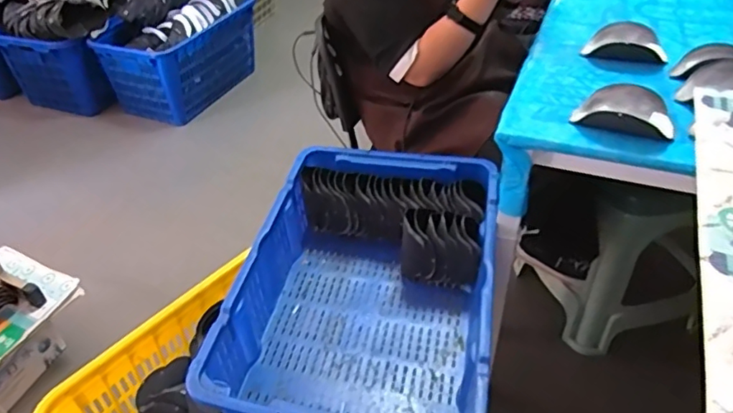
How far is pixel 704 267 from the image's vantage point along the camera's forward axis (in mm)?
470

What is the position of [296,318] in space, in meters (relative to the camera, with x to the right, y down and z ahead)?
(-0.145, 0.225, 1.110)

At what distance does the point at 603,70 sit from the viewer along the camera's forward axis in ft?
3.54

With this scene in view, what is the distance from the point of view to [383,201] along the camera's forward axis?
119.3 centimetres

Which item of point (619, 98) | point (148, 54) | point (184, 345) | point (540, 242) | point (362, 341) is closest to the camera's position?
point (619, 98)

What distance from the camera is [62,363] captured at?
4.918 feet

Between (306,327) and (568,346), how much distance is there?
801 millimetres

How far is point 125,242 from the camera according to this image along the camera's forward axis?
74.94 inches

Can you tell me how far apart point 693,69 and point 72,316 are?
5.439 ft

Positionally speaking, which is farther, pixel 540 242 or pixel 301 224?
pixel 540 242

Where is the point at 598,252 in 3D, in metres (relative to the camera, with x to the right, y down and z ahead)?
(0.546, 0.109, 1.416)

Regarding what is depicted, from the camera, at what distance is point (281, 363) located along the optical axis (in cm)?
102.2

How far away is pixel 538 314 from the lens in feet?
5.38

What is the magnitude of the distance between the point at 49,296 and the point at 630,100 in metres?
1.38

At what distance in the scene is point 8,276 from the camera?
4.444 ft

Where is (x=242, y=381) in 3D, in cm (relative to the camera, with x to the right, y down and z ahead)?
(-22.9, 31.9, 99.7)

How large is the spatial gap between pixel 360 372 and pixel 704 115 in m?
0.66

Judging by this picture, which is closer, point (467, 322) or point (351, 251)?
point (467, 322)

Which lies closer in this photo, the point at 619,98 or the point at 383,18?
the point at 619,98

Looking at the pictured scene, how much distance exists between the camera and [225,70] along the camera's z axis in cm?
260.3

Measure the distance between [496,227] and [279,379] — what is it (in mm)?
488

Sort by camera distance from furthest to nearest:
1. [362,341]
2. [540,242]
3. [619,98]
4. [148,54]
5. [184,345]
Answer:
1. [148,54]
2. [540,242]
3. [184,345]
4. [362,341]
5. [619,98]

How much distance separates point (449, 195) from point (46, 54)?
2.05 m
